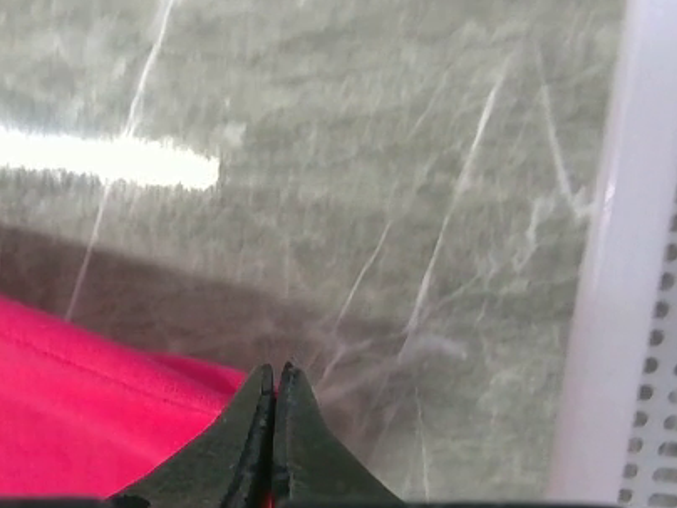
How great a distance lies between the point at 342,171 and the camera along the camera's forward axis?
0.743 feet

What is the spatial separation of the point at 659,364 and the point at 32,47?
240 mm

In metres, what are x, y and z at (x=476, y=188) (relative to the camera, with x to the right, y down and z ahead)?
(0.046, -0.021, 0.225)

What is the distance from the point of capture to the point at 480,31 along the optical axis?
219mm

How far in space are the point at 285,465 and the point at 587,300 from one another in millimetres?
167

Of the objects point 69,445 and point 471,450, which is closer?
point 69,445

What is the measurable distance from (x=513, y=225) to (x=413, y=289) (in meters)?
0.040

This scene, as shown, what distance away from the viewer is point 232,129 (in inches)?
8.92

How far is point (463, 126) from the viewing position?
0.223 metres

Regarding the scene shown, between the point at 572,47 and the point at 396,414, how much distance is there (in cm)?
13.5

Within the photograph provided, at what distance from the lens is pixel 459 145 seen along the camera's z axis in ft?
0.733

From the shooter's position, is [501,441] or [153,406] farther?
[501,441]

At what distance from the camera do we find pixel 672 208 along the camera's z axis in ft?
0.718

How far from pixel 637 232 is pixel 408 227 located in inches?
2.93

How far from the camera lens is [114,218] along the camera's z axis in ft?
0.762

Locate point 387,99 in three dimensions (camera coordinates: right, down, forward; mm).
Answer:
(16, -51, 223)

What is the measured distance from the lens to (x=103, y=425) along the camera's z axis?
0.674ft

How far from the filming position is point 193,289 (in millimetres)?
234

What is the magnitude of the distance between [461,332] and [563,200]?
0.056 m

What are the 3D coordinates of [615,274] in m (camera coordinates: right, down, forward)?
(0.092, 0.007, 0.224)

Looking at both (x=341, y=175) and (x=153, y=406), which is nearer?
(x=153, y=406)
